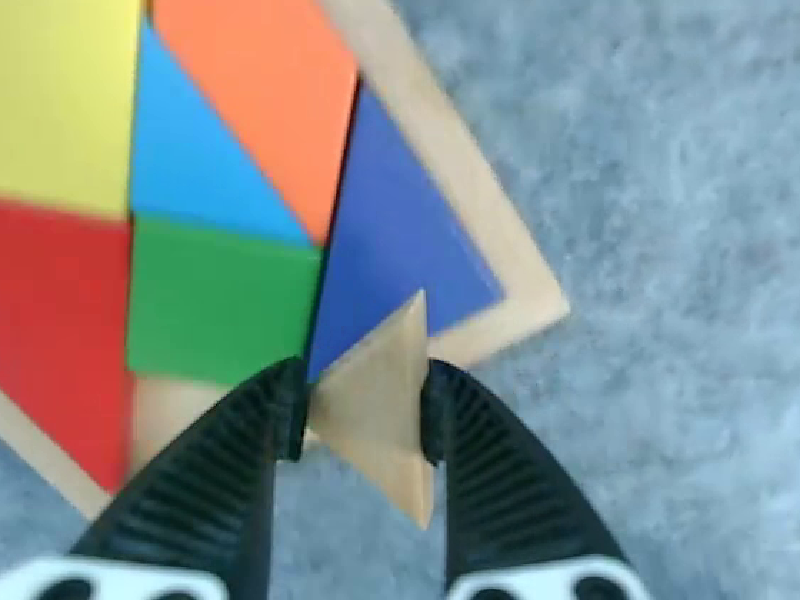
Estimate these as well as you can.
How far is it from the green square seen at (222, 300) over to the red triangle seen at (25, 285)?
[A] 1.1 cm
[B] 7.1 cm
[C] 3.8 cm
[D] 2.1 cm
[C]
Ignore everything else; how wide is the green square?
[A] 2.4 cm
[B] 5.2 cm
[C] 3.5 cm
[D] 7.6 cm
[C]
